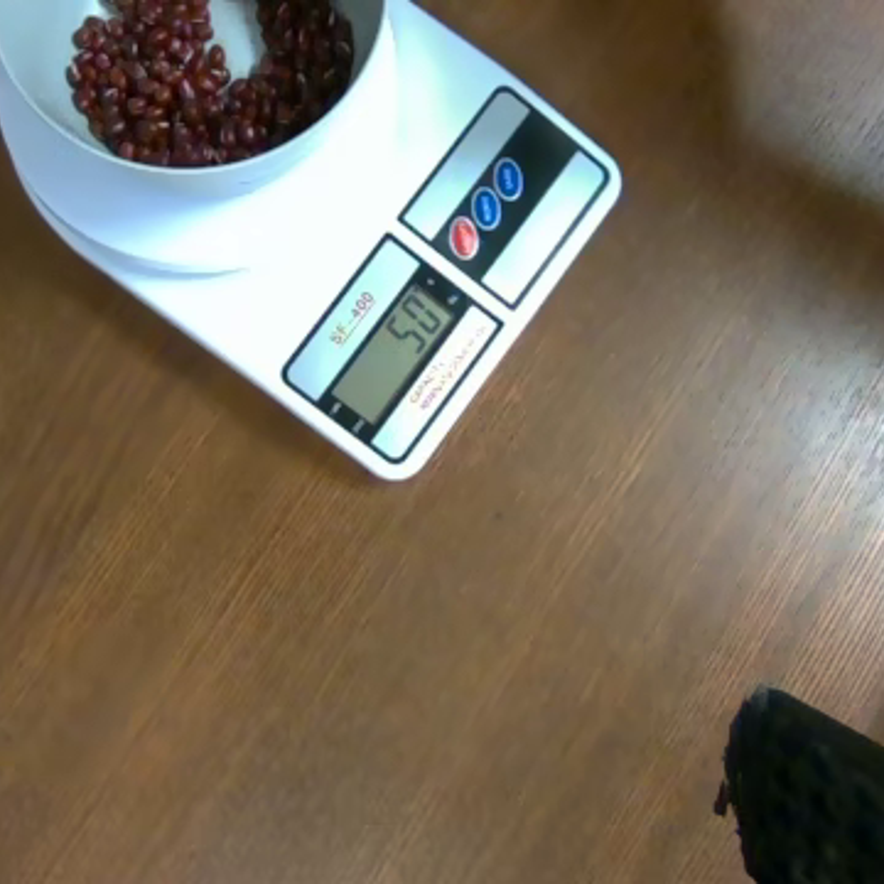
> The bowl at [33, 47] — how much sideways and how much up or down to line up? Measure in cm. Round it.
Left: 11 cm, up: 7 cm.
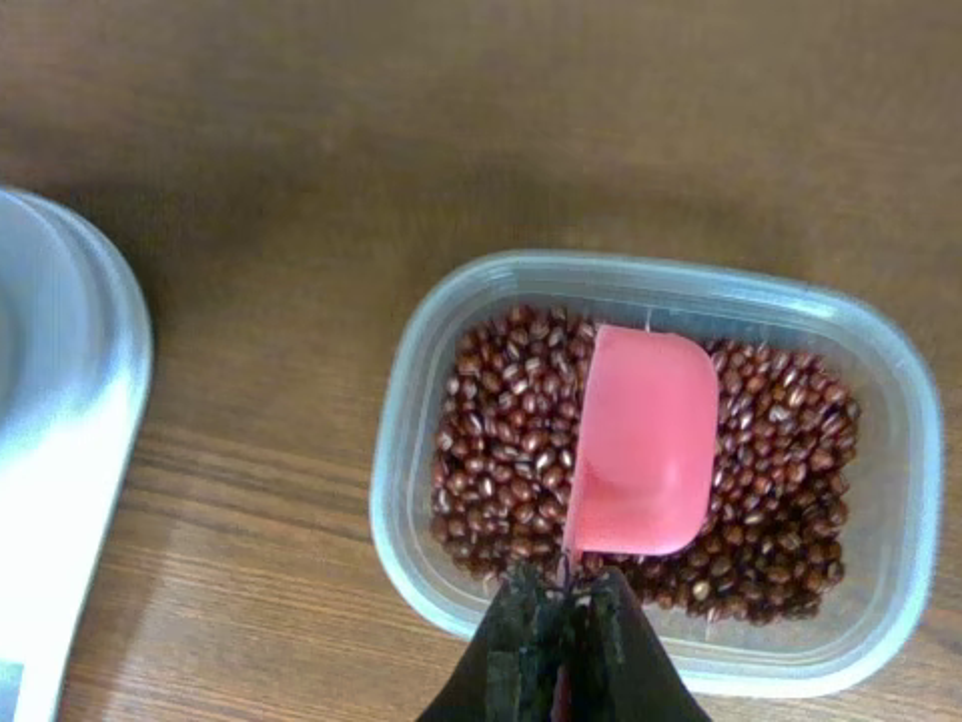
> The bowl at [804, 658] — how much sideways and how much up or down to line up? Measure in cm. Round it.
Right: 6 cm, down: 8 cm.
